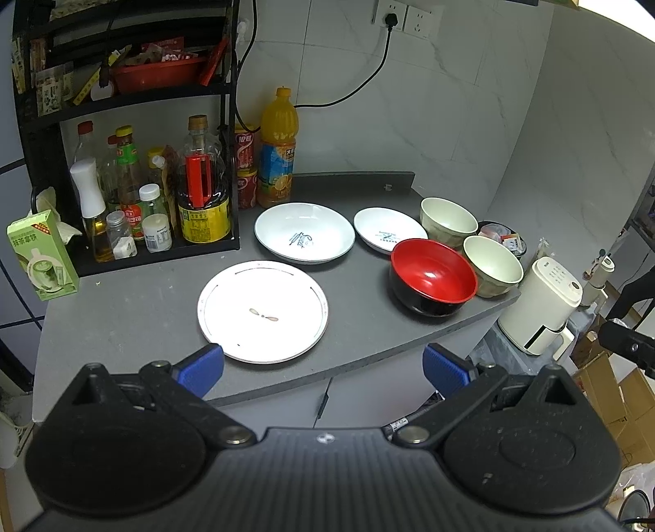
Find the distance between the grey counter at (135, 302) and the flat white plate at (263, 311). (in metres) Approximately 0.223 m
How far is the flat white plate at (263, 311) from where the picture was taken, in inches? Approximately 18.4 in
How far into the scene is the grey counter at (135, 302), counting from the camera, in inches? Approximately 17.4 in
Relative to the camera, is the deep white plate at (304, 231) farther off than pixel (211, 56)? Yes
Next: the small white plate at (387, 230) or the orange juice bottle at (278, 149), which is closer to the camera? The orange juice bottle
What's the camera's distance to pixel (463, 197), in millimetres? Approximately 1094 mm
